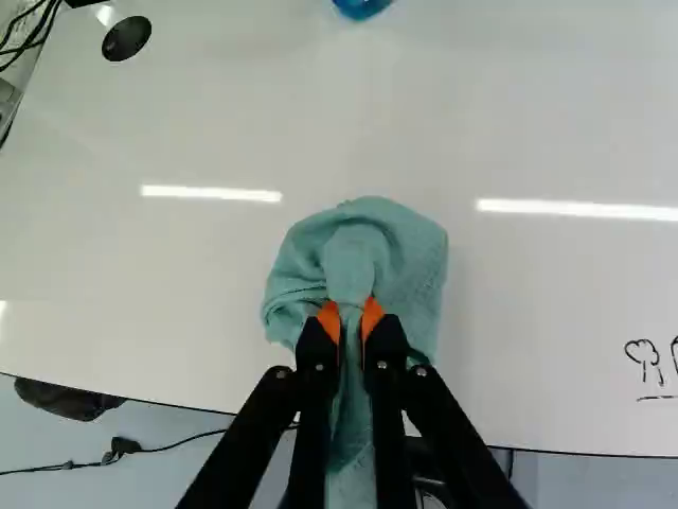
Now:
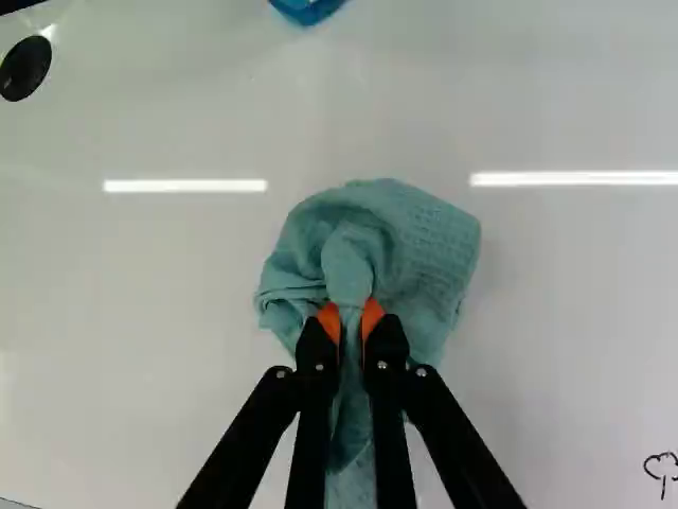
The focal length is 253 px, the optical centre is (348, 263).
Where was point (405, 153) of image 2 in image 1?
[435, 109]
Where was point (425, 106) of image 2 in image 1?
[452, 78]
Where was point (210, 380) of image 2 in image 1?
[264, 278]
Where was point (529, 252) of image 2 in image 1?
[533, 184]
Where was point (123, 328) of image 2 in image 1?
[193, 235]
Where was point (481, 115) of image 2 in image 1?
[495, 85]
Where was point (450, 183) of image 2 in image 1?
[471, 132]
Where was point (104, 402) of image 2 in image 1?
[167, 297]
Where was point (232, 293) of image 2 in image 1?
[289, 209]
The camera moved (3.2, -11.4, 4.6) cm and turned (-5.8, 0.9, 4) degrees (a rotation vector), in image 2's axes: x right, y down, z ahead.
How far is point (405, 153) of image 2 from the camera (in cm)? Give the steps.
In image 1: (435, 109)
Lens distortion: small
Without the rotation = (435, 109) rotated by (5.8, -0.9, -4) degrees = (424, 66)
Shift in y = 66 - 153 = -87 px
Pixels from centre = 66 - 263 = -197 px
Depth = (focal length * move down - pixels from centre * move ahead) / shift = (253 * (-11.4) - (-197) * 4.6) / (-87) = (-2884.2 - (-906.2)) / (-87) = -1978 / (-87) = 22.7 cm
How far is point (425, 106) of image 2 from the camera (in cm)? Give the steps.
In image 1: (452, 78)
Lens distortion: small
Without the rotation = (452, 78) rotated by (5.8, -0.9, -4) degrees = (441, 29)
Shift in y = 29 - 106 = -77 px
Pixels from centre = 29 - 263 = -234 px
Depth = (focal length * move down - pixels from centre * move ahead) / shift = (253 * (-11.4) - (-234) * 4.6) / (-77) = (-2884.2 - (-1076.4)) / (-77) = -1807.8 / (-77) = 23.5 cm
